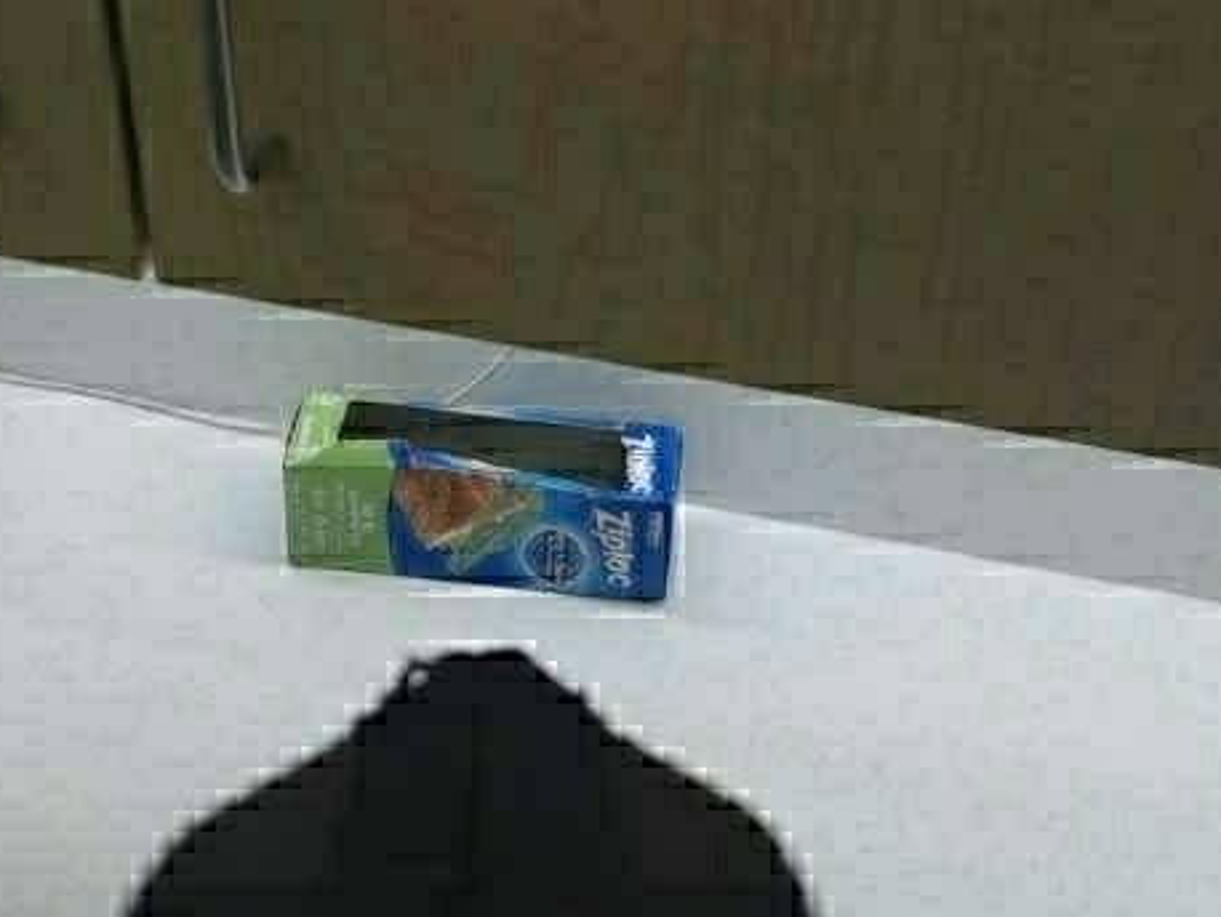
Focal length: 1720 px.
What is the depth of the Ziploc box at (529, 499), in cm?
73.8
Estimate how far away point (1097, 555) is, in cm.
75.3
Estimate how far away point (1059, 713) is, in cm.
72.8
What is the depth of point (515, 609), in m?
0.763
